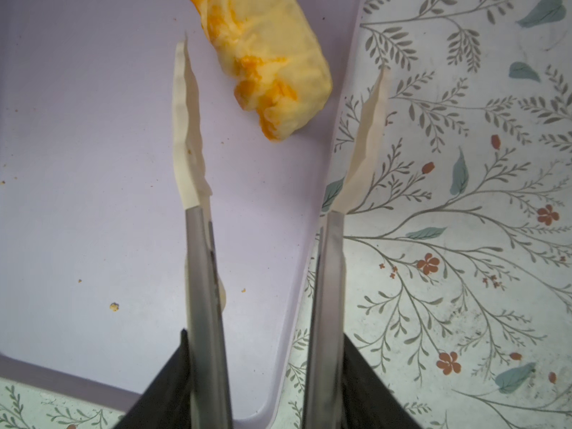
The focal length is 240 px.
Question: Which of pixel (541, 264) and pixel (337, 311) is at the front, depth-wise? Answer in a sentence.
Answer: Pixel (337, 311) is closer.

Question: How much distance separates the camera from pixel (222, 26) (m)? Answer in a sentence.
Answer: I'd say 0.122 meters.

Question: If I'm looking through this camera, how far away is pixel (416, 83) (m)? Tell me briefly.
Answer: Roughly 0.183 meters from the viewpoint.

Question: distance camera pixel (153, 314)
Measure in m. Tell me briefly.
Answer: 0.191 meters from the camera.

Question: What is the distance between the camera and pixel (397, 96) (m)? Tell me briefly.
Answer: 0.183 meters or so.

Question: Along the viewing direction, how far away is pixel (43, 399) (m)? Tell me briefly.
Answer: Roughly 0.201 meters.

